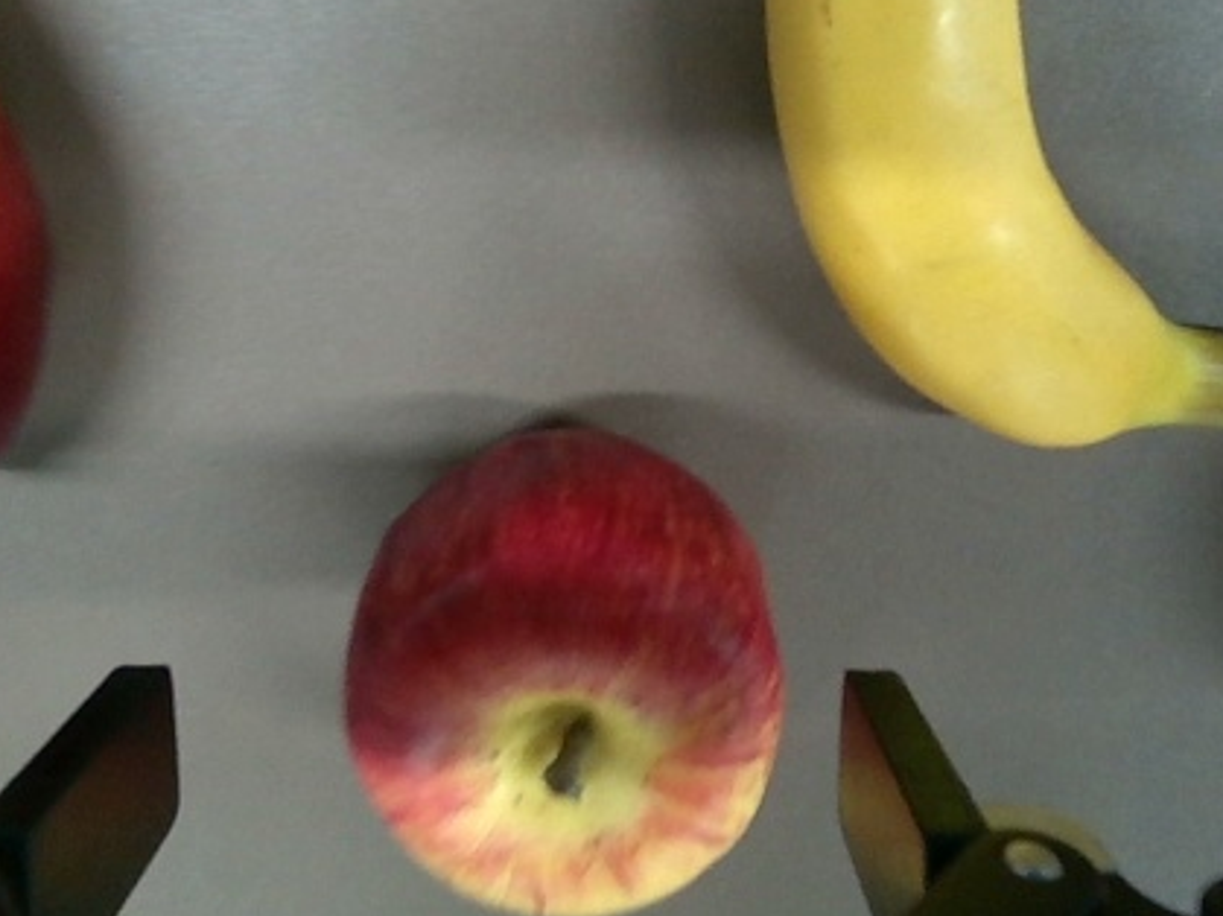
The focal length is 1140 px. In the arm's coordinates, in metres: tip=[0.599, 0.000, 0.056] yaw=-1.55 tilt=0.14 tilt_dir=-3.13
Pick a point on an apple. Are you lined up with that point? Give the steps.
Apple: at (564, 663)
Going straight down, the gripper lands at: (507, 731)
Offset right in the image ≈ 0.008 m
Offset up in the image ≈ 0.012 m
Image right, in the arm's axes = (cos(yaw), sin(yaw)) = (cos(-1.55), sin(-1.55)) = (0.021, -1.000)
Image up, in the arm's axes = (-sin(yaw), cos(yaw)) = (1.000, 0.021)
Move = offset right × image right + offset up × image up = 0.008 × (0.021, -1.000) + 0.012 × (1.000, 0.021) = (0.012, -0.008) m
Target = tip + move = (0.599, 0.000) + (0.012, -0.008) = (0.611, -0.008) m
Length of the move = √(0.012² + (-0.008)²) = 0.014 m
Lined up (within 0.02 m)? 0.014 < 0.02, so yes
